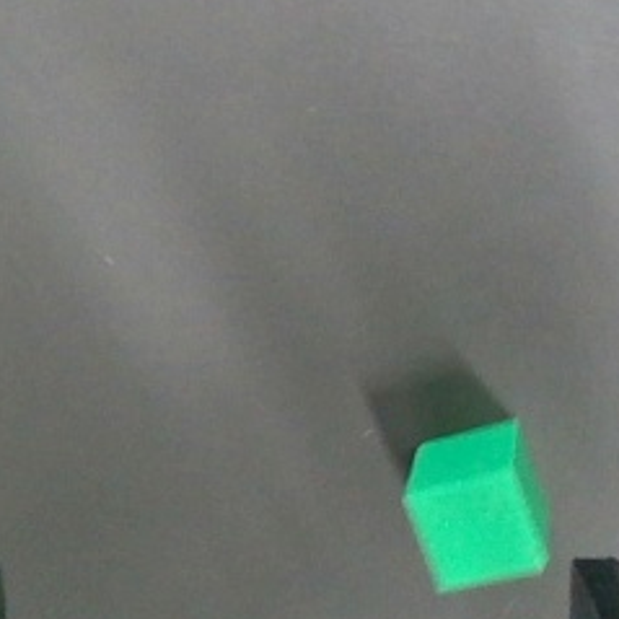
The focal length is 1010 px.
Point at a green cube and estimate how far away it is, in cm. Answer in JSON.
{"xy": [477, 501], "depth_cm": 30.6}
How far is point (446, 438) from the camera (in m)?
0.336
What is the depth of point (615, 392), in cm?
32.5
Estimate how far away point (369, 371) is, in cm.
33.9
